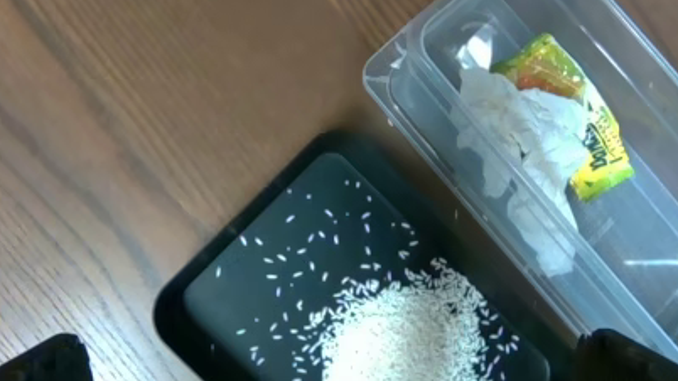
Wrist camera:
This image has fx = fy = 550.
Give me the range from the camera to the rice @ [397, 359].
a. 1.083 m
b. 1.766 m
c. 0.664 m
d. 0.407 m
d. 0.407 m
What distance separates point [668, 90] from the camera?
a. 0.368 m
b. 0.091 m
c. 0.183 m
a. 0.368 m
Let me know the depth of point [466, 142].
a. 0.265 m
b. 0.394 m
b. 0.394 m
